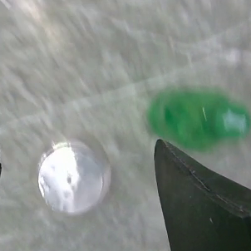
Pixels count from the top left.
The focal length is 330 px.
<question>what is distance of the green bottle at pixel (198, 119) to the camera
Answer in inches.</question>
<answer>15.5 inches.</answer>
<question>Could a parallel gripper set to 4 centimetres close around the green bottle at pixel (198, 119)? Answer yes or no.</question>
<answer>No.</answer>
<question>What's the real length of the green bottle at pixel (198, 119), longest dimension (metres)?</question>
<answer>0.128 metres.</answer>
